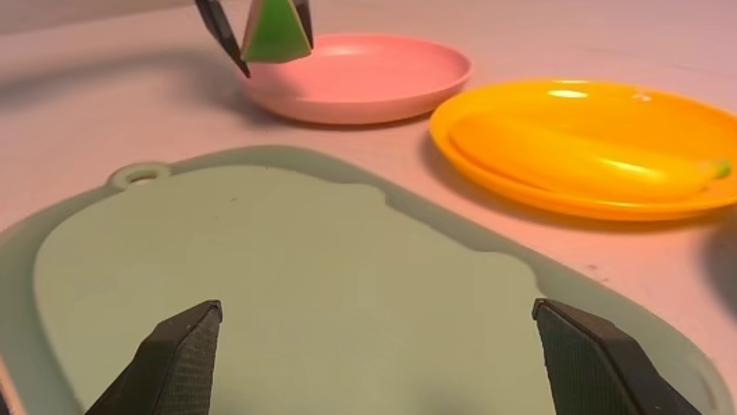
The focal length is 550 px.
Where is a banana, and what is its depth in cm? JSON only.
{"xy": [545, 158], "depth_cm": 28.7}
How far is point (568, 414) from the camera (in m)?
0.11
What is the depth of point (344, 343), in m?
0.22
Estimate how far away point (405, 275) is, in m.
0.25
